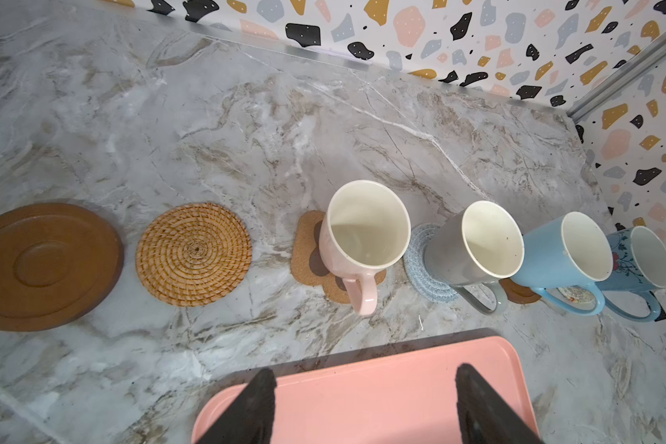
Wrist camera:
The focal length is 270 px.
1. Project the fingertip-to-bare glossy brown disc near (57, 257) vector onto the approach axis: how long is it? Give it in millimeters. A rough figure will do. Spell it out.
one hundred fifty-one millimetres
2. Lateral shift needed to align the end effector with the bare glossy brown disc near (57, 257)? Give it in millimeters. A rough figure will do. Spell it out.
left two hundred eighty millimetres
